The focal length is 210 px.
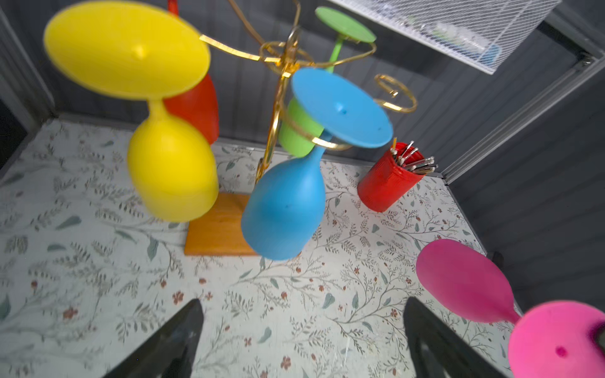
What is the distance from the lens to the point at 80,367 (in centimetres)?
26.6

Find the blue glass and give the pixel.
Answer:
(284, 209)

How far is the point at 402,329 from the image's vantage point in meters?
0.433

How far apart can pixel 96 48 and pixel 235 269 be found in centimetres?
34.5

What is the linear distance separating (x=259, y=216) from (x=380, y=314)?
1.229 feet

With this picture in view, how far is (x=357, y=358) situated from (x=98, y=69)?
477 mm

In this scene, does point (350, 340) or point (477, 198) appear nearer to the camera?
point (350, 340)

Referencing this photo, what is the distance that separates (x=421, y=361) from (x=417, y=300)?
0.020 meters

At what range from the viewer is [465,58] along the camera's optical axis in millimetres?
355

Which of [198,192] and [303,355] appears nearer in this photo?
[198,192]

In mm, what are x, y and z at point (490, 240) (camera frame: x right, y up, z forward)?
(632, -161, 711)

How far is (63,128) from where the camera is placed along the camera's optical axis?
423 millimetres

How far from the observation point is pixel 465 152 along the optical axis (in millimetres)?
776

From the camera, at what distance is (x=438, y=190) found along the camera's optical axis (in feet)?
2.473

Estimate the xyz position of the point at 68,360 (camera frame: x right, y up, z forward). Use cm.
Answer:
(-29.5, -20.1, 26.6)

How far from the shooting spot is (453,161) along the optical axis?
81.0 cm

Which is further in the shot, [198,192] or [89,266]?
[89,266]

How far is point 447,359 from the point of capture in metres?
0.067
